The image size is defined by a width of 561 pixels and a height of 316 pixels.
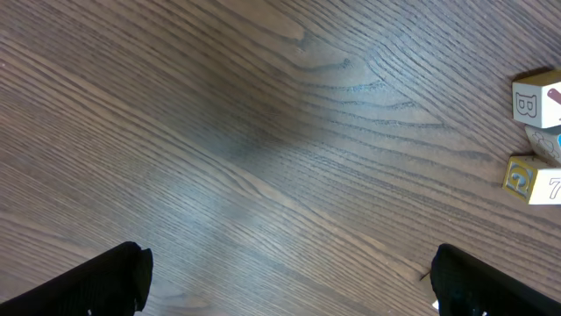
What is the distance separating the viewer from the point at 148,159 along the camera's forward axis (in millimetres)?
251

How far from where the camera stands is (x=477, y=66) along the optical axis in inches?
8.40

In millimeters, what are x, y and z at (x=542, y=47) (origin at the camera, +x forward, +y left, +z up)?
(207, -191, 82)

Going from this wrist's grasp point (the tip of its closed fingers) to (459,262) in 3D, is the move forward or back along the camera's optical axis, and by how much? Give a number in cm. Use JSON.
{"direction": "back", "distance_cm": 1.8}

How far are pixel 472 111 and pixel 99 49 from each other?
298 millimetres

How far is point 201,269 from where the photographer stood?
0.958 feet

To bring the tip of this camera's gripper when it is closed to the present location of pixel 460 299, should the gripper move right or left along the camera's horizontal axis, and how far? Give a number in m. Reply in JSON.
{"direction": "right", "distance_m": 0.049}

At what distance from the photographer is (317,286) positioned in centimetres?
29.4

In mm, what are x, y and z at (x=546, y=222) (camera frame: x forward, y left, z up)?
(258, -242, -58)

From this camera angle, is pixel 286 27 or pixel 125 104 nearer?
pixel 286 27

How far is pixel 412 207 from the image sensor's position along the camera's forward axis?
10.13 inches

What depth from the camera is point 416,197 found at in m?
0.254

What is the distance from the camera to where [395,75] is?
0.715ft

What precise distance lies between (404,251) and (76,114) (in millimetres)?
321

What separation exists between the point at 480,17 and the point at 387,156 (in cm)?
12.0

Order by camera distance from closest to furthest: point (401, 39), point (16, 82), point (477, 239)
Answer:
1. point (401, 39)
2. point (16, 82)
3. point (477, 239)

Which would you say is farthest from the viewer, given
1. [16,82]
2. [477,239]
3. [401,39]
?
[477,239]

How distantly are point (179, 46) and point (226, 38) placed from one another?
0.037m

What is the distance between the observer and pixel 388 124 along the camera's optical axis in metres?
0.231

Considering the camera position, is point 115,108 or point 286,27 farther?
point 115,108

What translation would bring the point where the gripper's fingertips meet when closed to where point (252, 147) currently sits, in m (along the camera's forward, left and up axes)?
(0.148, 0.024, 0.044)

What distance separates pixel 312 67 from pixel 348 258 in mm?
184

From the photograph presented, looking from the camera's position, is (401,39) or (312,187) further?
(312,187)

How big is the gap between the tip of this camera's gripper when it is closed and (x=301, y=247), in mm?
191

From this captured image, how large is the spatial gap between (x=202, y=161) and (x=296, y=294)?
17.1 cm

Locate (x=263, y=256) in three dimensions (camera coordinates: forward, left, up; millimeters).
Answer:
(283, 18, -97)

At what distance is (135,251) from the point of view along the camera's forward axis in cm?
9.3
